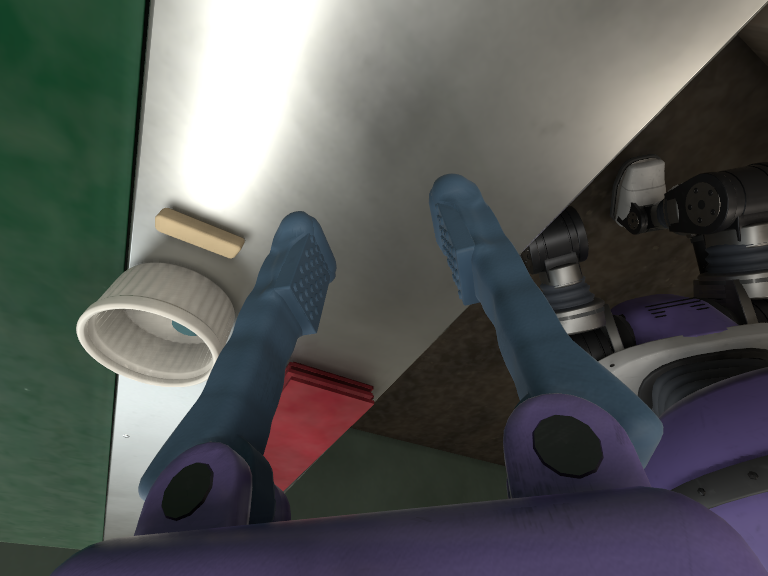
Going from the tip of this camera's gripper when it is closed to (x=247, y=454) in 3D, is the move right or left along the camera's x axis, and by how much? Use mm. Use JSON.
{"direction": "left", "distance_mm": 26}

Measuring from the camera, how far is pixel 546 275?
75.0 centimetres

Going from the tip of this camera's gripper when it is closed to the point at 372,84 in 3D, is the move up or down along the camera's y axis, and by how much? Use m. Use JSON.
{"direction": "up", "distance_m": 0.081}

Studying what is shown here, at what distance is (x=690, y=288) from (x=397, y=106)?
5.198 ft

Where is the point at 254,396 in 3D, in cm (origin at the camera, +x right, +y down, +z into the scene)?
(-3.1, 2.6, 8.6)

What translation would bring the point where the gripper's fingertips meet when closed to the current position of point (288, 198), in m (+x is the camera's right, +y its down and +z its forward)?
(-0.057, -0.034, 0.086)

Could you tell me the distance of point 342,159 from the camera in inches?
8.04

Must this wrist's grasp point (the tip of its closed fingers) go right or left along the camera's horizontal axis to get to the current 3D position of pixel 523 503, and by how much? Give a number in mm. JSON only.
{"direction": "right", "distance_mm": 18}

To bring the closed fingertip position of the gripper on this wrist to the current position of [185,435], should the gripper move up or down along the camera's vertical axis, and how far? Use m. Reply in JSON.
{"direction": "down", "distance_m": 0.053}

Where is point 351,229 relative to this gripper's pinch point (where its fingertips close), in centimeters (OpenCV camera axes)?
(-2.0, -1.7, 10.2)

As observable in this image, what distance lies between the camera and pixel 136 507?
0.592m

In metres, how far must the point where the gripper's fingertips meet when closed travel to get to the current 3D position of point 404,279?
0.133

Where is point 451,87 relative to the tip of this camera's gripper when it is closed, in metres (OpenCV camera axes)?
(0.036, -0.080, 0.046)

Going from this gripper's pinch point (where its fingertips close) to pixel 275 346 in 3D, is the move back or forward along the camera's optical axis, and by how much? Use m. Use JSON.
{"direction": "back", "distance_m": 0.034}

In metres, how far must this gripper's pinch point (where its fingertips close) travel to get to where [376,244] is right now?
0.110

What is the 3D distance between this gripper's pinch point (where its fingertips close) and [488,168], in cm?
10.9

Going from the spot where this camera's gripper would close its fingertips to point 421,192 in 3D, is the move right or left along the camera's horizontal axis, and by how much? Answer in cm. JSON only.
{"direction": "right", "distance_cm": 2.5}

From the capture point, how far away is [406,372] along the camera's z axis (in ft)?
5.376

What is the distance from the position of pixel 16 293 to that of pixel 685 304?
0.955 meters

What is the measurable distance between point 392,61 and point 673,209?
908 millimetres
